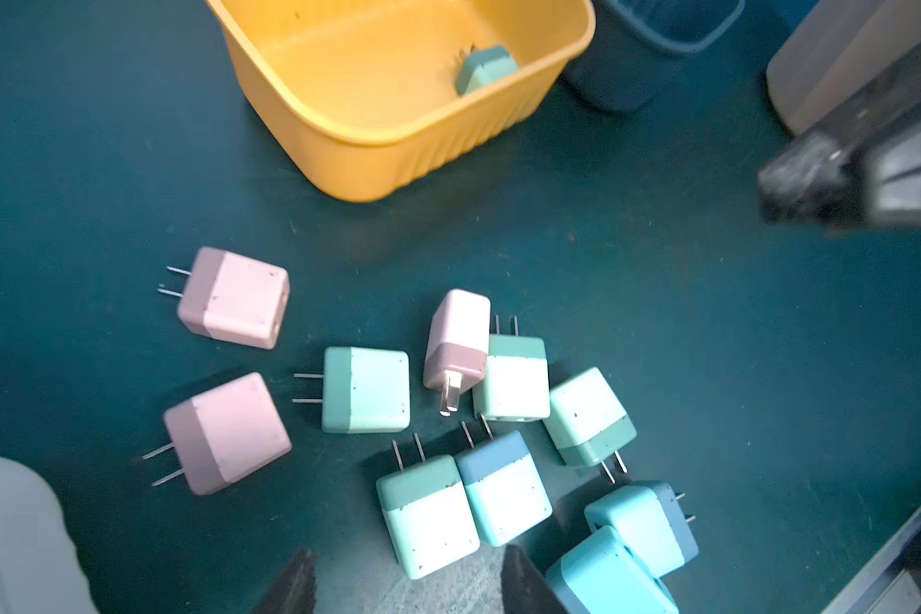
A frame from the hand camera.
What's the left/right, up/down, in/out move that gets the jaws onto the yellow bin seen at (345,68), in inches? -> Left by 1.8 in, up by 5.3 in and forward by 9.9 in.
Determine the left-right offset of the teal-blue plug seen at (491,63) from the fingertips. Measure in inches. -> Right by 2.3 in.
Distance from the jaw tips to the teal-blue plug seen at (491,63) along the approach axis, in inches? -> Approx. 9.8 in.
